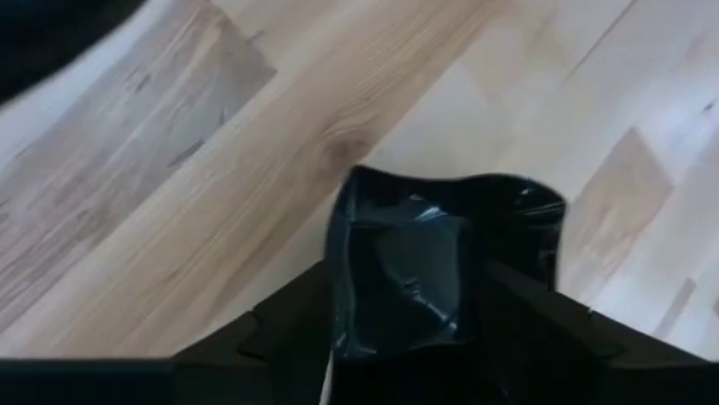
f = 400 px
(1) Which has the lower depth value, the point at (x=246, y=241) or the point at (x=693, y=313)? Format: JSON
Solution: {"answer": "point at (x=246, y=241)"}
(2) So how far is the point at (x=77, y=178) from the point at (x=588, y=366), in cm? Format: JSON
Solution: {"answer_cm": 14.3}
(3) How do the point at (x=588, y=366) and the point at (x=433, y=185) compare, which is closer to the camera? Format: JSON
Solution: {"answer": "point at (x=588, y=366)"}
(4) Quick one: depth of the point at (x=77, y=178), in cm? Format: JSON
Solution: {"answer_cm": 12.6}
